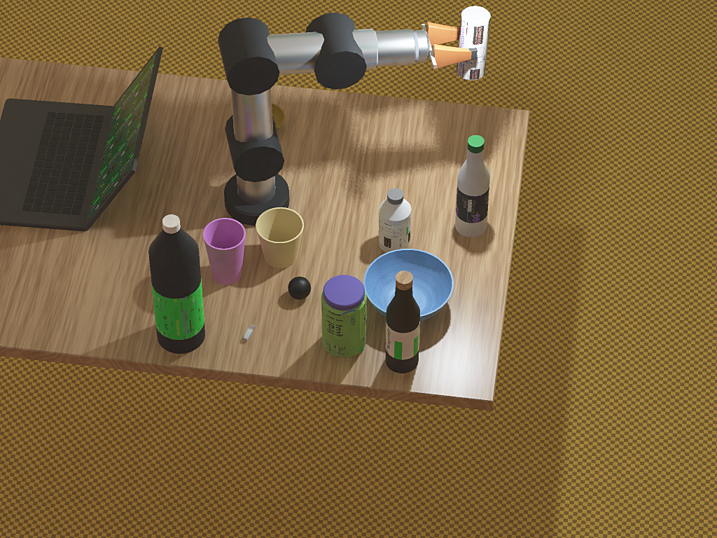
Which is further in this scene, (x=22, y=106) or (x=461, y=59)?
(x=22, y=106)

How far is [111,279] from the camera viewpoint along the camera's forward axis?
4.278m

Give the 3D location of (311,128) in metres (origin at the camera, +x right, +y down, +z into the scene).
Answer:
(-0.093, -0.277, 4.534)

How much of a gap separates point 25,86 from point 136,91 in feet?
0.985

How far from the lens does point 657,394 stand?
16.473 ft

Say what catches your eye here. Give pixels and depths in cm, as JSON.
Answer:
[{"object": "bottle", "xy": [176, 288], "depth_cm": 402.7}]

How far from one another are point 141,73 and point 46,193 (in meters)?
0.300

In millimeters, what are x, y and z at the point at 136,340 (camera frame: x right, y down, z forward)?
(-403, 130, 4184)

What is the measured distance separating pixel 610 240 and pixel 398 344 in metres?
1.352

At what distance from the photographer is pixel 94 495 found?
484.1 cm

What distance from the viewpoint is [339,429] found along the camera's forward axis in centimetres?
495.5

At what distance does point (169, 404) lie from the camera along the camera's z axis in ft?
16.399

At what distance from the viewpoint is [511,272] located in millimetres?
5246

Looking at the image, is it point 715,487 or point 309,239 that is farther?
point 715,487

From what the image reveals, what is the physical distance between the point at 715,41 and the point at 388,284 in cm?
180.4

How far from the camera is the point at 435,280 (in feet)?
13.948

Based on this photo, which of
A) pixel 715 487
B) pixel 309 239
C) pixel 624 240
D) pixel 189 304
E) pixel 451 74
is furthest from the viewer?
pixel 451 74

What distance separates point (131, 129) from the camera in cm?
434.2
